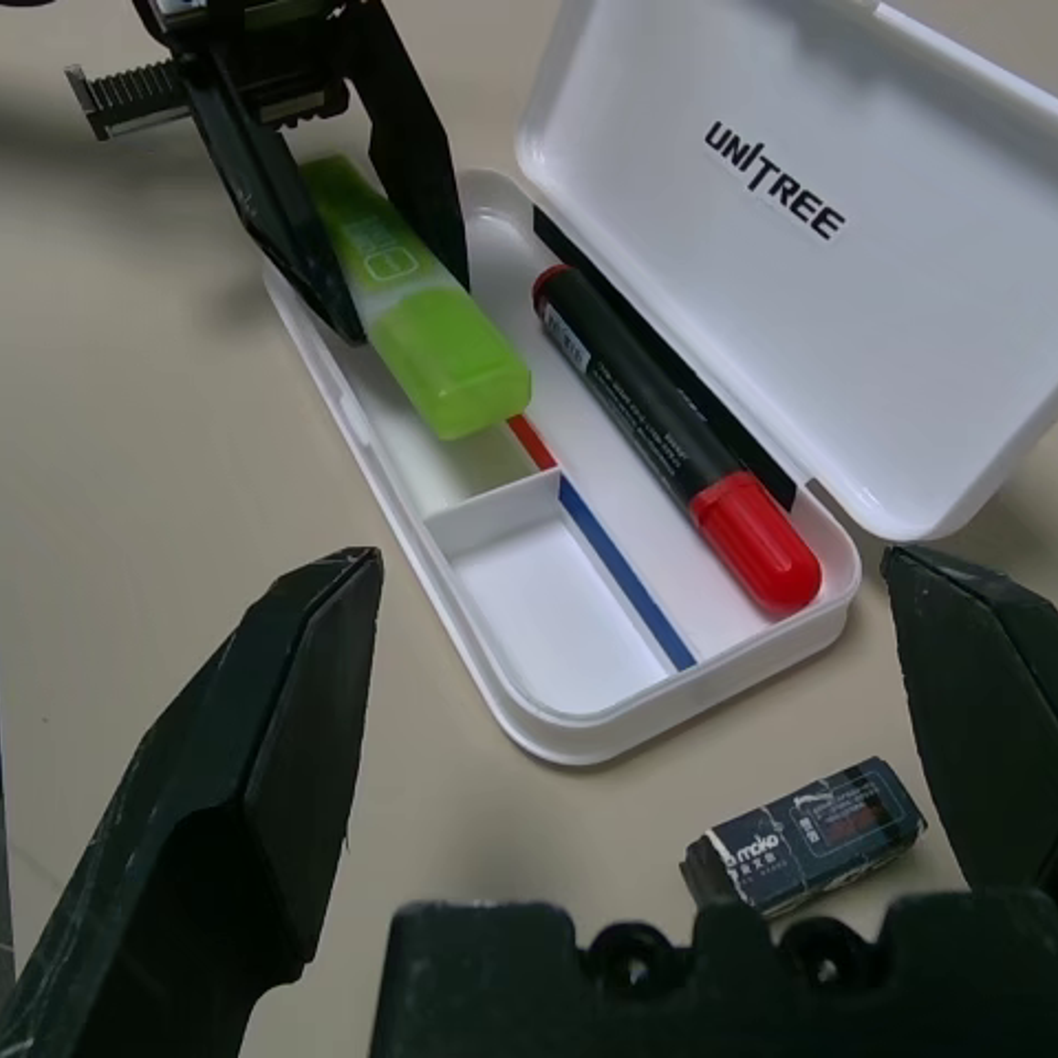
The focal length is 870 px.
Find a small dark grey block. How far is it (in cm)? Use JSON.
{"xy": [814, 834], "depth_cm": 15.3}
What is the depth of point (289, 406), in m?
0.23
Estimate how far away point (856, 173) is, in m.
0.20
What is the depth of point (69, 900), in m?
0.07
